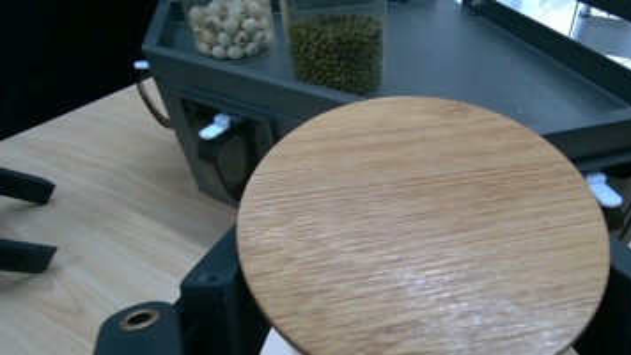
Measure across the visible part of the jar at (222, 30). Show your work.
Real size ≈ 5.6 cm
Edges: (192, 30), (273, 30)
Size in pixels = 273 - 192 = 81 px
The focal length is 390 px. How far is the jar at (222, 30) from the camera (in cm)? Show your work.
Distance = focal length * real size / size in pixels = 390 * 5.6 / 81 = 27.0 cm
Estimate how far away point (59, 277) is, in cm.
27.8
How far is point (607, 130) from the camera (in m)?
0.183
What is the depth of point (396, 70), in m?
0.272
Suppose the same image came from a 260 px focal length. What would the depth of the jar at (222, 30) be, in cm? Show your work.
Distance = focal length * real size / size in pixels = 260 * 5.6 / 81 = 18.0 cm
